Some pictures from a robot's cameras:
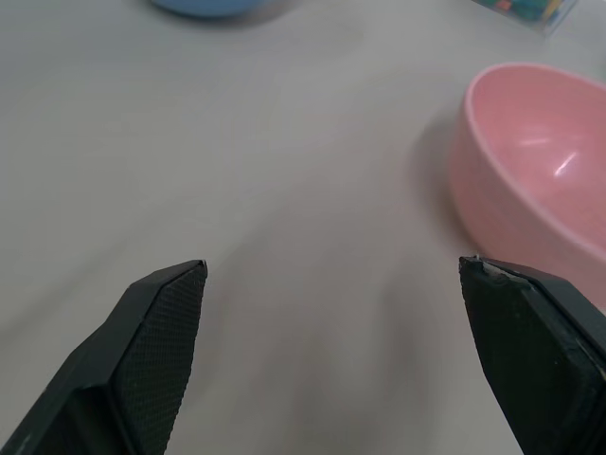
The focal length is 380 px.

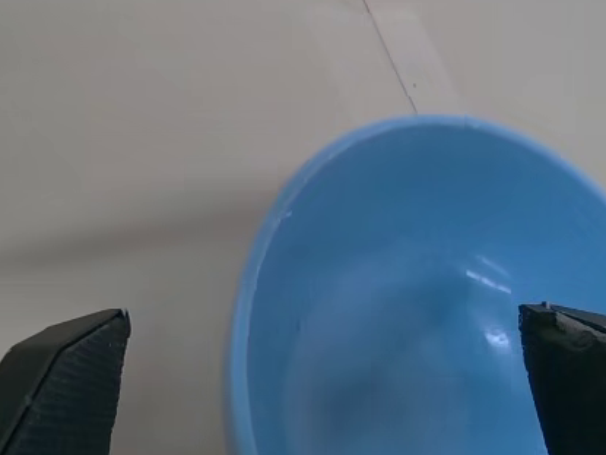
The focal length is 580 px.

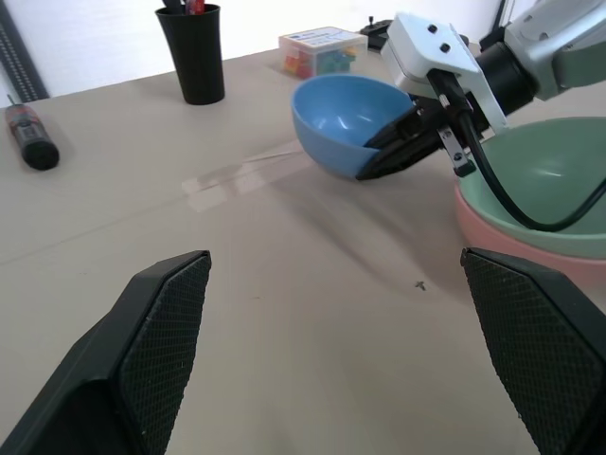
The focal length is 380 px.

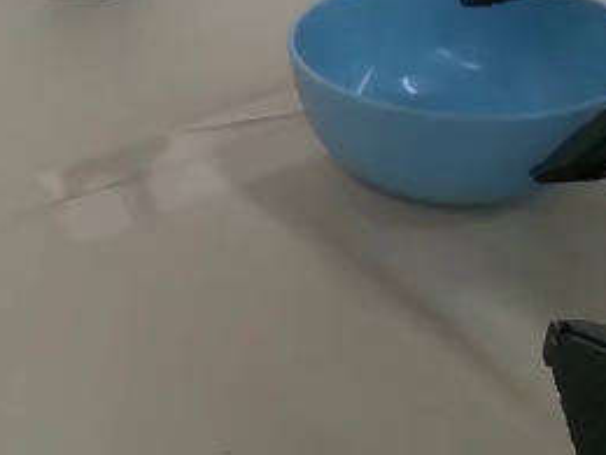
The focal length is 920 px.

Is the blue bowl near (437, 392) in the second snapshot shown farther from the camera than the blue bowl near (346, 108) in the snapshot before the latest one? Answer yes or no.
No
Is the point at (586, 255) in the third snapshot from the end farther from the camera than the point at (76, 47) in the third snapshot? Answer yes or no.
No
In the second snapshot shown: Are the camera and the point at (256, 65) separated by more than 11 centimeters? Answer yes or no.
Yes
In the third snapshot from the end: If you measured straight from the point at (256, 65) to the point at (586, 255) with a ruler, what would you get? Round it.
13 centimeters
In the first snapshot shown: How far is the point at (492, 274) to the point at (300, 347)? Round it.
8 centimeters
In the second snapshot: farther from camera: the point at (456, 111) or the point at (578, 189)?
The point at (456, 111)
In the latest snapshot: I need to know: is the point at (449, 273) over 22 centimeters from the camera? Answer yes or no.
Yes
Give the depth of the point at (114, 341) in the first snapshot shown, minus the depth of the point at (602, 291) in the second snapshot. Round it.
-12 centimeters
